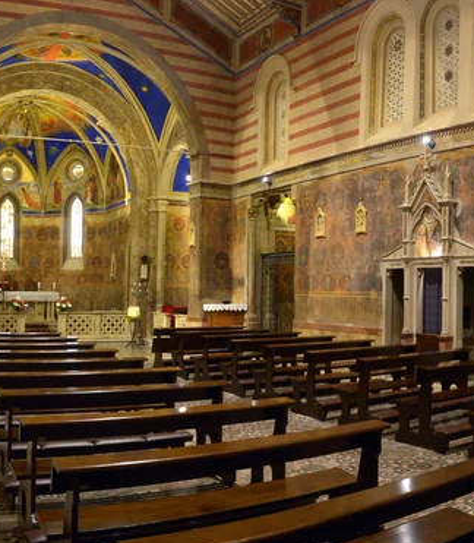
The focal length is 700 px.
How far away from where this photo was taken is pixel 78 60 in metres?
23.7

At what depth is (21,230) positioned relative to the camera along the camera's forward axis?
3285 cm

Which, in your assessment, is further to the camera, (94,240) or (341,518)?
(94,240)

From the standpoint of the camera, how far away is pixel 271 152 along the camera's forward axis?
18.6 metres

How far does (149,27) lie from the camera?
1922 centimetres

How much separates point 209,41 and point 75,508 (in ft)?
59.7

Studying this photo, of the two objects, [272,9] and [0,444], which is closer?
[0,444]

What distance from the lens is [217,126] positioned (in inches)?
784

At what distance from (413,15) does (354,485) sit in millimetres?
11649

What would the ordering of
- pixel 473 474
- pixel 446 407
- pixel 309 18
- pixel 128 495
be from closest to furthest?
pixel 473 474
pixel 128 495
pixel 446 407
pixel 309 18

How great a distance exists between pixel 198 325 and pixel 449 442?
39.4 feet

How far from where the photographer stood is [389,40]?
14.8m

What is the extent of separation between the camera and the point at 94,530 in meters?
3.39

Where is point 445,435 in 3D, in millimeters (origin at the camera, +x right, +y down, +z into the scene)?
(2172, 1710, 7316)

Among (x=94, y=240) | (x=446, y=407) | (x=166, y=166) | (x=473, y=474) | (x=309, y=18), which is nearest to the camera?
(x=473, y=474)

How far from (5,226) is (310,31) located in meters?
20.6

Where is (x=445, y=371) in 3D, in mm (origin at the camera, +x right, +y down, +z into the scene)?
(2148, 1027, 7258)

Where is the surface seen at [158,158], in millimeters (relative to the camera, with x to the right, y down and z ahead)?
(-2732, -3918, 24590)

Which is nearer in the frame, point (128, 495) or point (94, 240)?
point (128, 495)

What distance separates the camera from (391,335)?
45.8 feet

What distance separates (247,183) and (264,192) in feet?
2.96

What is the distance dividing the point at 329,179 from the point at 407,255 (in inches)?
127

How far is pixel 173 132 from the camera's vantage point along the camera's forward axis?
24305 mm
